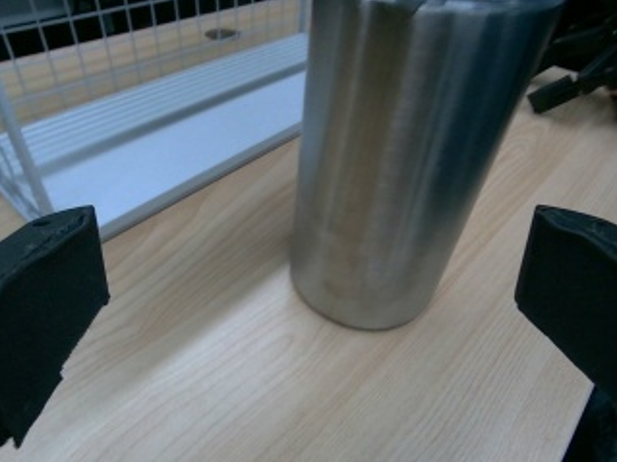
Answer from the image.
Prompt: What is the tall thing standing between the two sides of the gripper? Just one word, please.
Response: Canister

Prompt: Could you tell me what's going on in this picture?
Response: A shiny metal canister stands on a light wooden surface between two dark gripper fingers, with a white wire rack behind it.

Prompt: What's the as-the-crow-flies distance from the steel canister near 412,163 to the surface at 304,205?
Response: Approximately 62 mm.

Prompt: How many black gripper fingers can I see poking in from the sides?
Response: There are two black gripper fingers, one on each side.

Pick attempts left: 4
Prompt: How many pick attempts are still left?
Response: There are 4 pick attempts left.

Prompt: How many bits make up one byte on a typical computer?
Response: Eight bits

